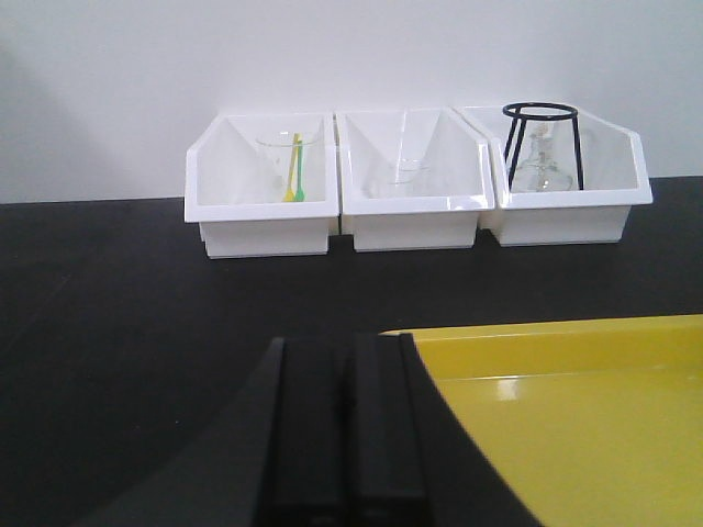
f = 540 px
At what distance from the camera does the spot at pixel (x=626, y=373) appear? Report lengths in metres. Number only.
0.393
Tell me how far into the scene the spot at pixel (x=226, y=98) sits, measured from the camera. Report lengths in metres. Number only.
0.727
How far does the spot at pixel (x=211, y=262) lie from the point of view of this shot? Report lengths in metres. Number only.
0.582
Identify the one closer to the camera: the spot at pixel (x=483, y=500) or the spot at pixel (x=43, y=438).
spot at pixel (x=483, y=500)
